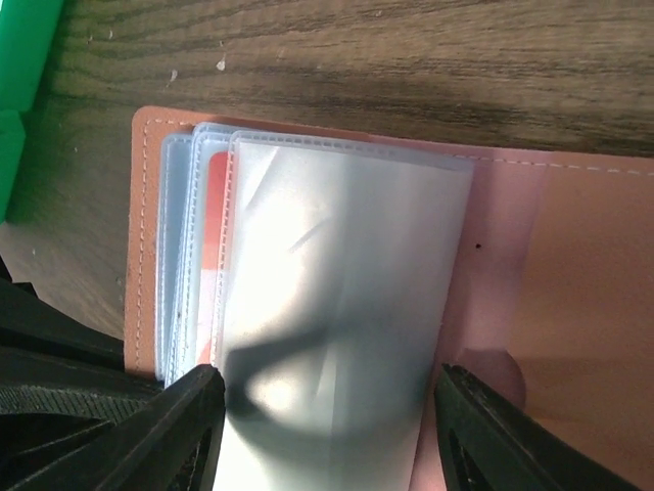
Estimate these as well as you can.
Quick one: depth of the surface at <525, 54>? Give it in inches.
3.3 inches

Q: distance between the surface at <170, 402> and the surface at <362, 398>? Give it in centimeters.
3.9 centimeters

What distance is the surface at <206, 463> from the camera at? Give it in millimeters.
85 millimeters

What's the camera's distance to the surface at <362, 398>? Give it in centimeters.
8.5 centimeters

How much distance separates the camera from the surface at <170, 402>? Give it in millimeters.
74 millimeters

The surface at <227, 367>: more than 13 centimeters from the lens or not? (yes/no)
no

